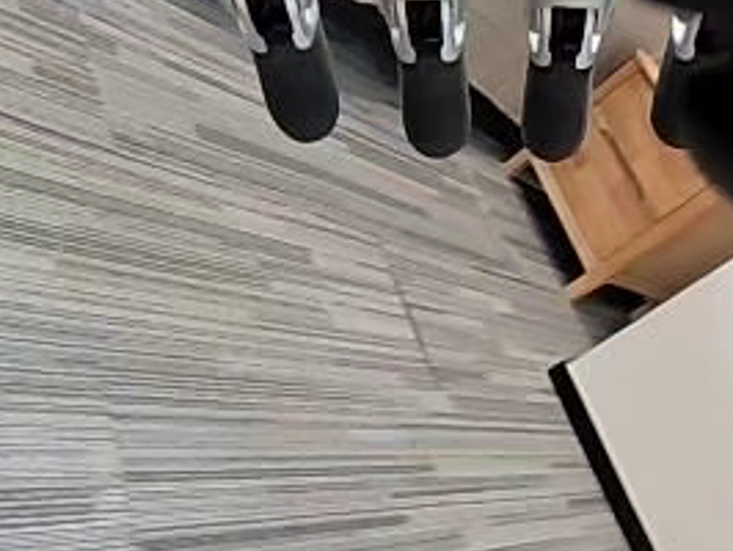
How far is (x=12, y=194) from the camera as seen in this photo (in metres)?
0.96

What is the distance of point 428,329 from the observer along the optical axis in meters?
1.34

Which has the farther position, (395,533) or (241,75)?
(241,75)

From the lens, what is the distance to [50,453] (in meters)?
0.82

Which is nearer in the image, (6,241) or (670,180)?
(6,241)

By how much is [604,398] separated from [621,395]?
36 millimetres

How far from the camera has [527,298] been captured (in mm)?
1641

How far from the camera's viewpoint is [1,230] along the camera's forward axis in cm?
92.8

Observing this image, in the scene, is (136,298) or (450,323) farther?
(450,323)

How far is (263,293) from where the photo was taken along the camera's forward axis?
1.14 meters

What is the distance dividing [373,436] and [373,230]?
398mm

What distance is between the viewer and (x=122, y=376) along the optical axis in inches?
36.23

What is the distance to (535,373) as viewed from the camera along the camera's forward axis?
1494 mm

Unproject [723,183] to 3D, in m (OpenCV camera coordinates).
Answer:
(0.028, -0.007, 0.065)

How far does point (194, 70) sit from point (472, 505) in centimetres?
73.7

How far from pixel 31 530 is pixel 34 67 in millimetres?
564

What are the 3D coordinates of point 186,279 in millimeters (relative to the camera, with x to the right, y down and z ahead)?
(-204, 7, 1058)

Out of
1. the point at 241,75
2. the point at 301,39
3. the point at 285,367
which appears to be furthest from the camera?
the point at 241,75

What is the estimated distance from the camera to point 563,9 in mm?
156

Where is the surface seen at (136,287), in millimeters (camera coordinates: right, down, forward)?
(-243, 16, 1000)

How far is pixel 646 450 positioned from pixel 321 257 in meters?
0.70

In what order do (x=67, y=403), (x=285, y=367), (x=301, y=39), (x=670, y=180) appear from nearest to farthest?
(x=301, y=39)
(x=67, y=403)
(x=285, y=367)
(x=670, y=180)

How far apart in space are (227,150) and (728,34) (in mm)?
1227
